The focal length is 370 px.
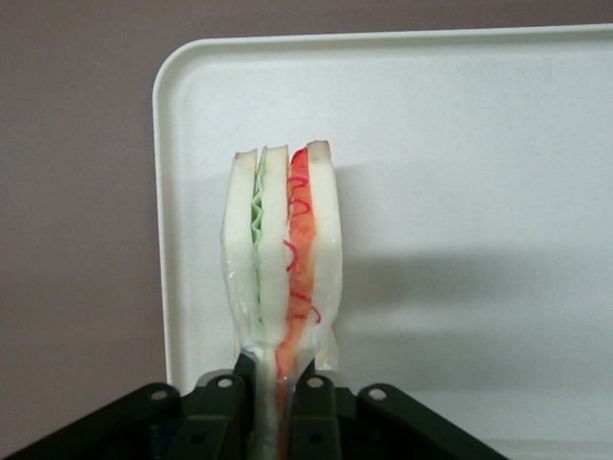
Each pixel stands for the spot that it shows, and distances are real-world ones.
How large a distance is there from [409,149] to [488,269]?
8.7 cm

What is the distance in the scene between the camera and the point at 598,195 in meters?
0.216

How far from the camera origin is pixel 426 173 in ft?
0.724

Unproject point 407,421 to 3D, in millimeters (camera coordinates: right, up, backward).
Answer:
(26, -49, -98)

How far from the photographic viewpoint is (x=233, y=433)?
0.096 metres

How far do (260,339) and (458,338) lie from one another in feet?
0.494

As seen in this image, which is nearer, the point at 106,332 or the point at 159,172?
the point at 159,172

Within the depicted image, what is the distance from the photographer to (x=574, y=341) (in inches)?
8.86

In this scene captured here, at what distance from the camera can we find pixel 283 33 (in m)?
0.220

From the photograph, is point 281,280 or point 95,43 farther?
point 95,43

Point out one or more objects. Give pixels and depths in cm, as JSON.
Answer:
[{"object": "tray", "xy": [460, 144], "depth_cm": 21.8}, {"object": "sandwich", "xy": [283, 259], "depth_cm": 12.9}]

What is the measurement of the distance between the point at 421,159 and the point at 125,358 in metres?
0.228

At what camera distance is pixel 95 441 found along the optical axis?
91 mm

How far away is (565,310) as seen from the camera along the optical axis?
224 mm

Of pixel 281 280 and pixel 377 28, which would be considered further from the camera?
pixel 377 28

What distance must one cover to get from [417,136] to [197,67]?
0.137 meters

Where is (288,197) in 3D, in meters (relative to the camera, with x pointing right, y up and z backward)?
(-0.008, 0.014, -0.141)

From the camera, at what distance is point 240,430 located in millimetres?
110
